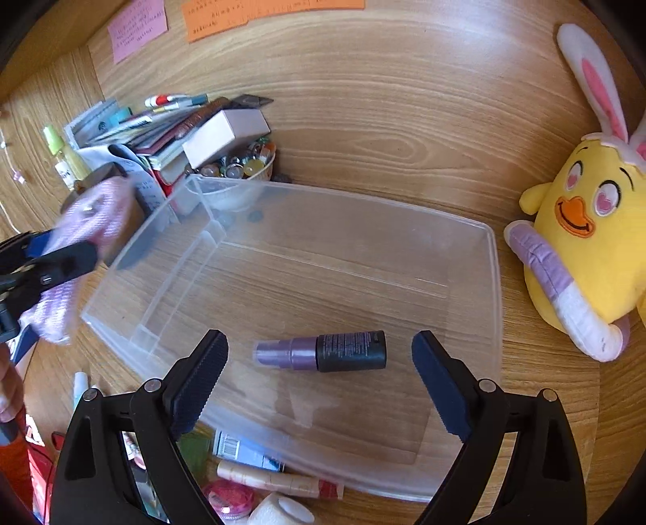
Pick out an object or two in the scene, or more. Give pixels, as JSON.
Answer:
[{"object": "clear bin", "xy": [495, 283]}]

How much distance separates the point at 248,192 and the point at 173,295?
0.13 m

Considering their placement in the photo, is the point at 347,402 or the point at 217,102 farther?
the point at 217,102

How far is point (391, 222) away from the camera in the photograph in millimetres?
167

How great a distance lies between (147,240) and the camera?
0.17 meters

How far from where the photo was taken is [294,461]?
0.13 m

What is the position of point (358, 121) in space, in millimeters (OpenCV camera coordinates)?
(42, -152, 225)

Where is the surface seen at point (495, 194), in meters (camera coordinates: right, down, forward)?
(0.202, -0.085, 0.223)

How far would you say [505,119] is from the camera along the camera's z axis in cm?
15.6

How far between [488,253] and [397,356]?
98mm

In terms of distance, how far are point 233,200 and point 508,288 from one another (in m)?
0.27

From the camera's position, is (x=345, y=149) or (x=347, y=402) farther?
(x=345, y=149)

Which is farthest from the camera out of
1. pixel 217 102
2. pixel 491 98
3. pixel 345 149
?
pixel 345 149

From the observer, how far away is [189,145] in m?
0.22

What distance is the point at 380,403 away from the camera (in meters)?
0.15

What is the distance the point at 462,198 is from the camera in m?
0.25

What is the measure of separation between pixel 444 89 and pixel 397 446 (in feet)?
0.96

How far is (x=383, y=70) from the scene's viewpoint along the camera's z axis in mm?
172
